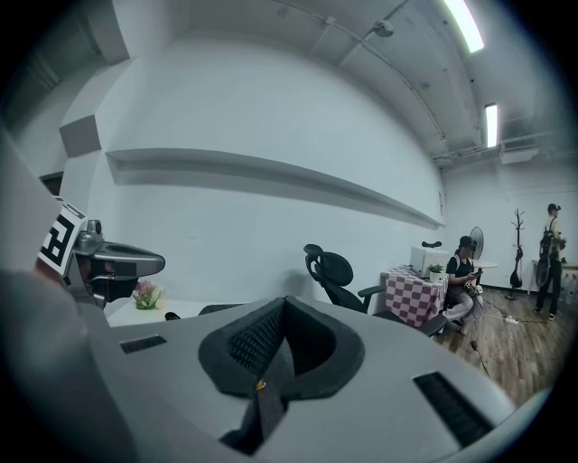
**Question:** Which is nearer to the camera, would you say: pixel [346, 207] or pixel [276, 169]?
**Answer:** pixel [276, 169]

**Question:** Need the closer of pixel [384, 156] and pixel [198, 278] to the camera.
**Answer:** pixel [198, 278]

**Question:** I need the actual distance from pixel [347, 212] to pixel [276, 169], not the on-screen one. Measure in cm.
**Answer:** 66.2

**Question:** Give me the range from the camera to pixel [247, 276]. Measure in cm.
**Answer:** 77.6

